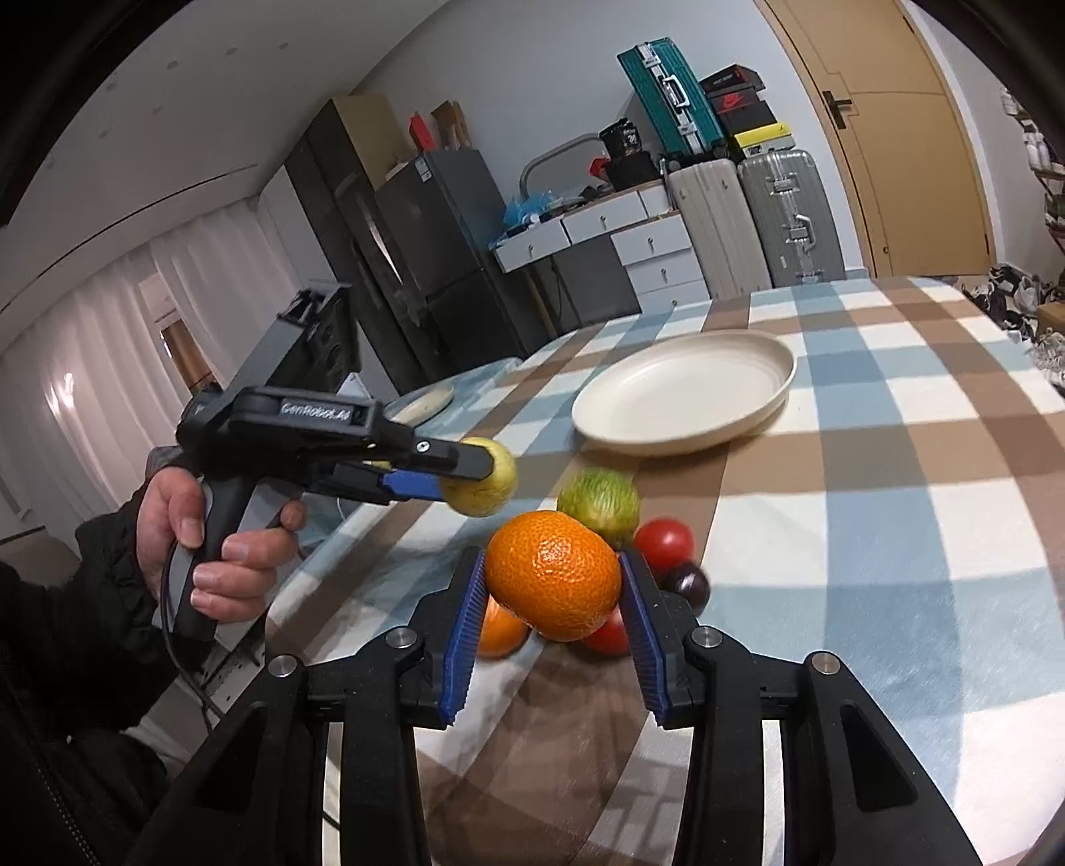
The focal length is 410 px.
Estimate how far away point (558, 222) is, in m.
1.692
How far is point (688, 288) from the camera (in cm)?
165.7
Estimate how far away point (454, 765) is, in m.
0.146
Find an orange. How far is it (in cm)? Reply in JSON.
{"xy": [552, 575], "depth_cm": 10.3}
